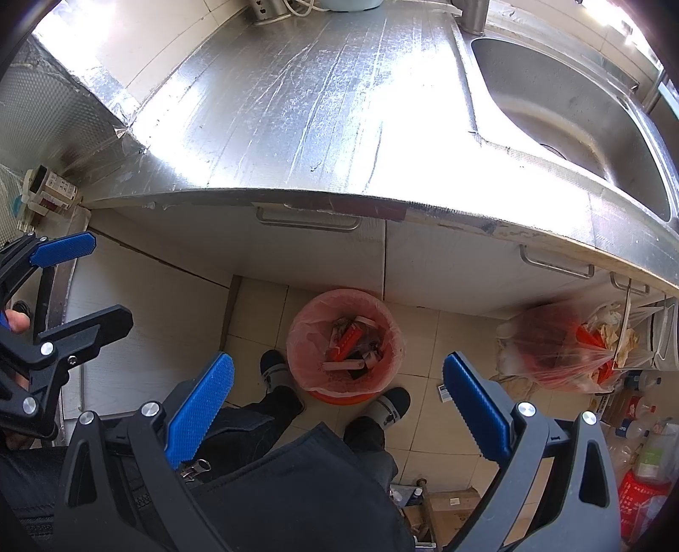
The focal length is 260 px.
**Question:** Estimate how far the point at (x=411, y=292) lies from the point at (x=439, y=320) in the physical scene. In cm, please. Round it. Digits only.
**Answer:** 33

**Question:** From this vantage point, how far off is the point at (x=340, y=113), in cm? Round it. Digits only.
**Answer:** 22

**Question:** Distance from camera: which is greater, the point at (x=149, y=379) or the point at (x=439, y=320)?
**Answer:** point at (x=439, y=320)

**Question:** Please compare the point at (x=341, y=95) and the point at (x=180, y=285) and say which is nearer to the camera.
**Answer:** point at (x=341, y=95)

**Question:** Guess how far the point at (x=411, y=292) is from the lens. In cm, please. Round it. Digits only.
**Answer:** 64

